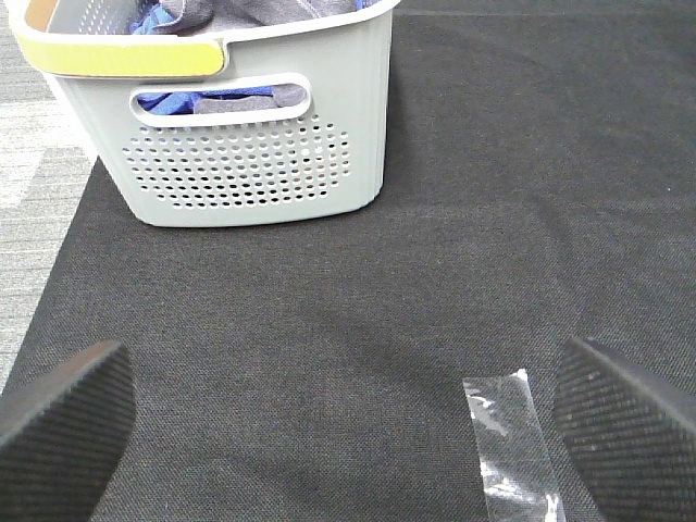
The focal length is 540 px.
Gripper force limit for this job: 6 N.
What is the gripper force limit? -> 6 N
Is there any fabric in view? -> Yes, there is blue and grey fabric as well as a black cloth surface.
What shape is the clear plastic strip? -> A long, narrow rectangle
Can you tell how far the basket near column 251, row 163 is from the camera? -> 0.414m
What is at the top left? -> It is a light grey plastic basket with cloth items inside.
